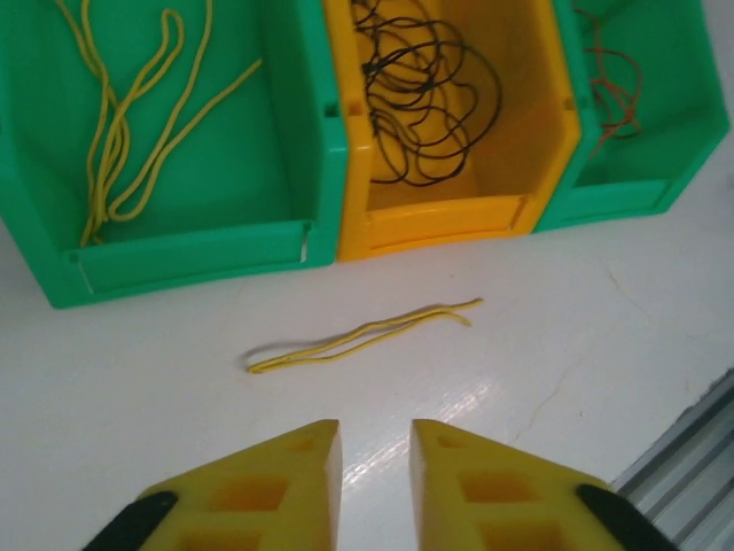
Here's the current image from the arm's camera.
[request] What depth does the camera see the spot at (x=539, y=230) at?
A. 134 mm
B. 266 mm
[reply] B.
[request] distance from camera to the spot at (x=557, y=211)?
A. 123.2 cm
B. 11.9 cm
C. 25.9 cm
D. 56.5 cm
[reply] C.
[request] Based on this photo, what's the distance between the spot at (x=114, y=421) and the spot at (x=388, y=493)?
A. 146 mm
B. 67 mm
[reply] A.
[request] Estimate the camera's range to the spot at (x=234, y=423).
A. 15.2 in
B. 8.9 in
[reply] B.
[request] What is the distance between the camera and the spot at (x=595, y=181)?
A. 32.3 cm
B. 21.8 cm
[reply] A.
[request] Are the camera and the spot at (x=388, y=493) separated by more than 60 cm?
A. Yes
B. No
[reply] B.
